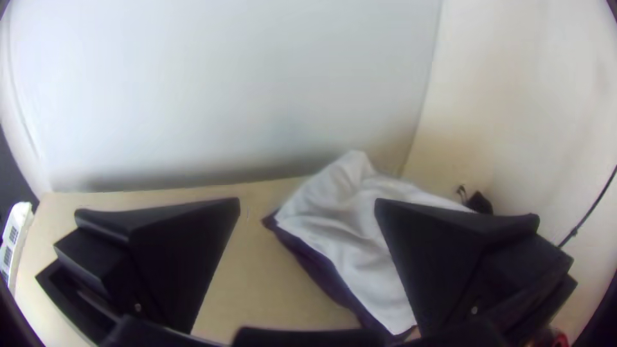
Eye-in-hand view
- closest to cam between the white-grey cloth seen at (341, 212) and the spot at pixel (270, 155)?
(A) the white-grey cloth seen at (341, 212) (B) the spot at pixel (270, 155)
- A
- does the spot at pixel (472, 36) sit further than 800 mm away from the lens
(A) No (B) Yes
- A
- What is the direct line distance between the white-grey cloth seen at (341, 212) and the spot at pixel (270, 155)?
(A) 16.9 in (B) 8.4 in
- A
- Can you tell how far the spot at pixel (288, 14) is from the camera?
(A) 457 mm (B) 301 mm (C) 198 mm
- A
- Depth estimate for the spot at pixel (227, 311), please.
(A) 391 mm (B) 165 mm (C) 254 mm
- C
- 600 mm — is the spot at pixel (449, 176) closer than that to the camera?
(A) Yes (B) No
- B
